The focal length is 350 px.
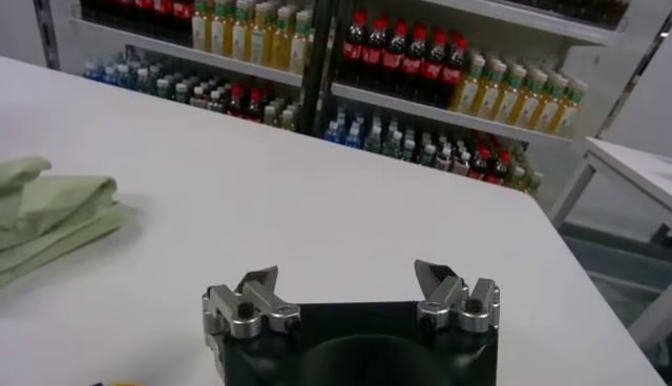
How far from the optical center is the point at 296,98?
148.6 centimetres

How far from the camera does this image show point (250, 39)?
123.2cm

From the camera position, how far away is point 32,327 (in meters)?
0.24

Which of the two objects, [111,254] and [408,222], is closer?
[111,254]

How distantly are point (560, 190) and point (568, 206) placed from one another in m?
0.24

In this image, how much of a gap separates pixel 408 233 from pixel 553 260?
0.20m

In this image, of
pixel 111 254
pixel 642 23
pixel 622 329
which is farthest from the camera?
pixel 642 23

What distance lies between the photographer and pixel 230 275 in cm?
31.7

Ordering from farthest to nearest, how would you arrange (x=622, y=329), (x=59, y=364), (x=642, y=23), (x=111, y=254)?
(x=642, y=23)
(x=622, y=329)
(x=111, y=254)
(x=59, y=364)

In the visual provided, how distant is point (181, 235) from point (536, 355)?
354 mm

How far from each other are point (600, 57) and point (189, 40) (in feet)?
4.74

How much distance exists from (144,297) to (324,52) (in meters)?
1.01

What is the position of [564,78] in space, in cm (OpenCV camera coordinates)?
(77.7, -41.3, 119.6)

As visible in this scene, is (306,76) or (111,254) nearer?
(111,254)

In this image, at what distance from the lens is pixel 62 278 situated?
0.914 feet

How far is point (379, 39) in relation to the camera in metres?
1.19

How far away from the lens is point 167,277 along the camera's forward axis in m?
0.30

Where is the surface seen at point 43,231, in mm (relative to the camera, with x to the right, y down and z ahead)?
(-258, 30, 300)

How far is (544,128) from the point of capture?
1239 millimetres

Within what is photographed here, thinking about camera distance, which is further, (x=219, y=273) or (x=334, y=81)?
(x=334, y=81)

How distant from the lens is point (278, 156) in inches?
20.76

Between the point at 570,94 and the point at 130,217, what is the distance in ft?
4.45

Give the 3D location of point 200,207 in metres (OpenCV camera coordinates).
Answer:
(-0.157, 0.011, 0.389)
